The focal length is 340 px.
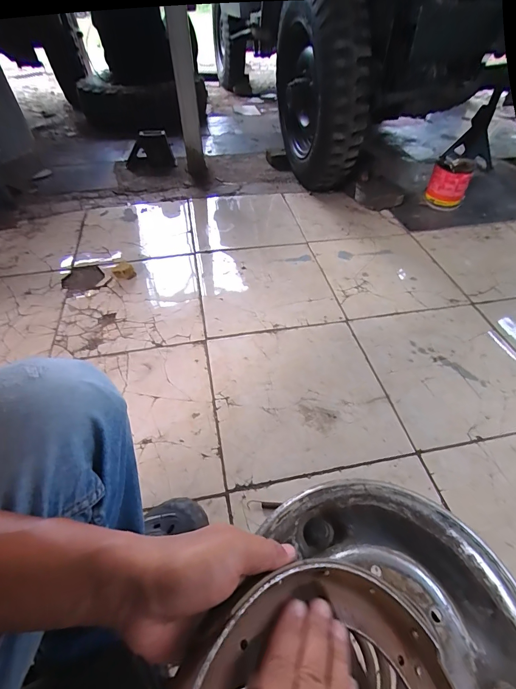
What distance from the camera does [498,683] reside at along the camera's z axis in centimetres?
27.3

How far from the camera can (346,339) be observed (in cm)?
91.5

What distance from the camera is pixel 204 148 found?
185.9 cm

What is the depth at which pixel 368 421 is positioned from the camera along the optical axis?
75.9cm

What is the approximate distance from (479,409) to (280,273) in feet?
2.196

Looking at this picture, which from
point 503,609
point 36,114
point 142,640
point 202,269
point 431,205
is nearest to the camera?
point 142,640

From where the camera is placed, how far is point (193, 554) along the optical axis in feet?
0.686

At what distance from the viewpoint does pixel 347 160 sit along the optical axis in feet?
3.959

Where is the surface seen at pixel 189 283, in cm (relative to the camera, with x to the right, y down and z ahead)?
(-22.8, -20.3, 112.2)

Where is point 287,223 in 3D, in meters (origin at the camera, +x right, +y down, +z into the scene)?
(0.117, -0.479, 1.340)

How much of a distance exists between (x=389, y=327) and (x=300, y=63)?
1.026m

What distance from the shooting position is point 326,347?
2.957ft

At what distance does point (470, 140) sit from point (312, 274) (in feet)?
3.857

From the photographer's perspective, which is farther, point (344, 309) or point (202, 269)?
point (202, 269)

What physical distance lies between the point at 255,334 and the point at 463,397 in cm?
53.1

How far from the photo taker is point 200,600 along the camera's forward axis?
0.202 metres

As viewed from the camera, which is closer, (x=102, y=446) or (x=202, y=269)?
(x=102, y=446)

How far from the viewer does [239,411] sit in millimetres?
771

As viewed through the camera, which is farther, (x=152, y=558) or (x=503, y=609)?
(x=503, y=609)

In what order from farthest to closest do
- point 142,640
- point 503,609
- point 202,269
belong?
point 202,269 → point 503,609 → point 142,640

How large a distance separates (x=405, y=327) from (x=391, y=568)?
73.5cm

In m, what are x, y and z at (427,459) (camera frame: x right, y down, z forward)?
(0.352, 0.237, 0.701)

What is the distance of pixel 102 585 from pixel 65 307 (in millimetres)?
944
